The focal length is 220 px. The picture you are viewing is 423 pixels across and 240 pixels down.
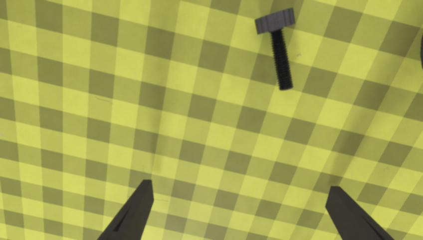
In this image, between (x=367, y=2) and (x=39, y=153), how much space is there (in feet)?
0.462

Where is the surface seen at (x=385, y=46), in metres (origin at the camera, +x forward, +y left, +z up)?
(0.076, -0.060, 0.026)

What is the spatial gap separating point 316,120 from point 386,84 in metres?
0.027

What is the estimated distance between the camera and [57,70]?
85 mm

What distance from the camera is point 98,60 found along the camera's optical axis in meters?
0.083

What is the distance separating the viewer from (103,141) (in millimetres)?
95

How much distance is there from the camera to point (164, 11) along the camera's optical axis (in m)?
0.076

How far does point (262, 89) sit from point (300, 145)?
2.9 centimetres

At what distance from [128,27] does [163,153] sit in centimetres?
5.1

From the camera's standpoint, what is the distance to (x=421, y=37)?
2.95 inches

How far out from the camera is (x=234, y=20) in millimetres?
76

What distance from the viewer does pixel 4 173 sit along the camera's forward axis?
0.339ft

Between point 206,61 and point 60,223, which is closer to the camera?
point 206,61

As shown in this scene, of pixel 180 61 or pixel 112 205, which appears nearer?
pixel 180 61

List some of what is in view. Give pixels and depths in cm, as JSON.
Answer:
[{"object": "bolt", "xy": [278, 43], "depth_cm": 7.0}]

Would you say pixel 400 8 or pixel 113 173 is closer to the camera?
pixel 400 8

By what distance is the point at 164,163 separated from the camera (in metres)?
0.097

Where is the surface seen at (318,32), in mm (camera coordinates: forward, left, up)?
(76, -37, 30)
